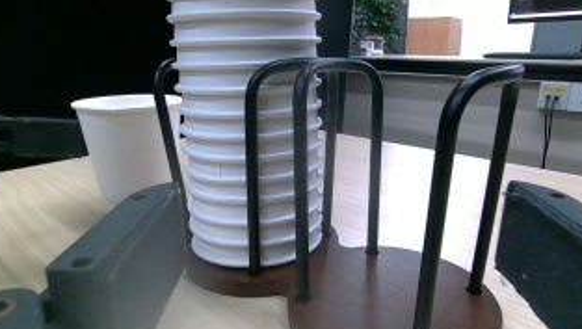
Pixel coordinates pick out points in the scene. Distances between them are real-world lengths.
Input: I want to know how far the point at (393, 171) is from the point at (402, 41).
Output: Roughly 465.8 cm.
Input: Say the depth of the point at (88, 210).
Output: Roughly 35.8 cm.
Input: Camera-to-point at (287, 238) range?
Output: Roughly 23.4 cm.
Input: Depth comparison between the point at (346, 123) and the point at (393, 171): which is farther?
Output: The point at (346, 123).
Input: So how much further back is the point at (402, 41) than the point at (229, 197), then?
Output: Roughly 449.9 cm.
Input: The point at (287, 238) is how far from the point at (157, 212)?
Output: Roughly 15.4 cm.
